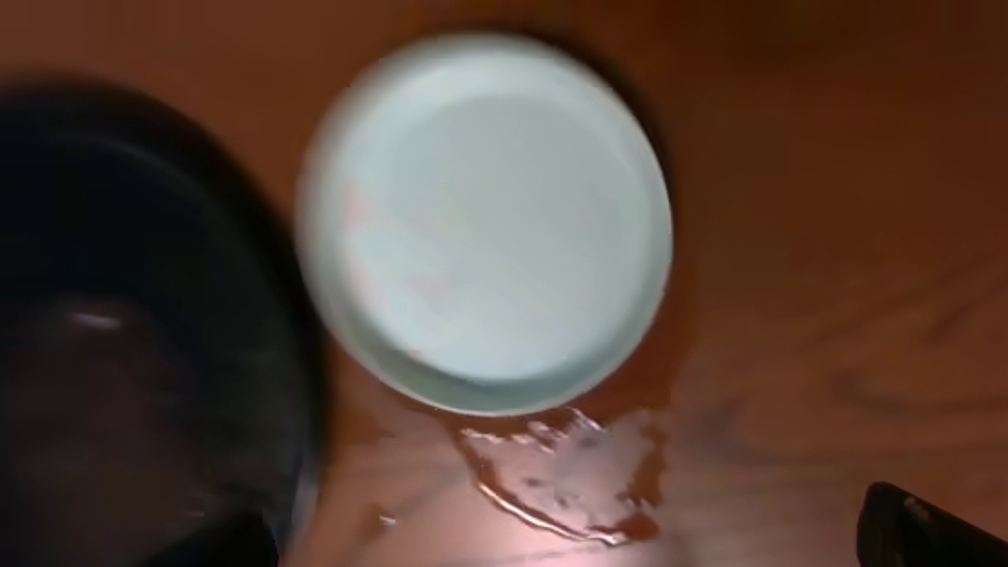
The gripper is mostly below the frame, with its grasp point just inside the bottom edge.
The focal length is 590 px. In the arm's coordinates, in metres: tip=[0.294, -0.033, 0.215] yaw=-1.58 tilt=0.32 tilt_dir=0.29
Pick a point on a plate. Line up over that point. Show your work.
Plate: at (487, 206)
Where the gripper would land: (591, 339)
Error right in the picture ~ -0.057 m
Error up in the picture ~ 0.070 m
Picture right, in the arm's axes = (cos(yaw), sin(yaw)) = (cos(-1.58), sin(-1.58)) = (-0.009, -1.000)
Picture up, in the arm's axes = (-sin(yaw), cos(yaw)) = (1.000, -0.009)
Move = error right * picture right + error up * picture up = -0.057 * (-0.009, -1.000) + 0.070 * (1.000, -0.009) = (0.071, 0.056) m
Target = tip + move = (0.294, -0.033) + (0.071, 0.056) = (0.365, 0.023) m
Distance to move = sqrt(0.071**2 + 0.056**2) = 0.090 m
Already lined up (within 0.02 m)? 0.090 >= 0.02, so no
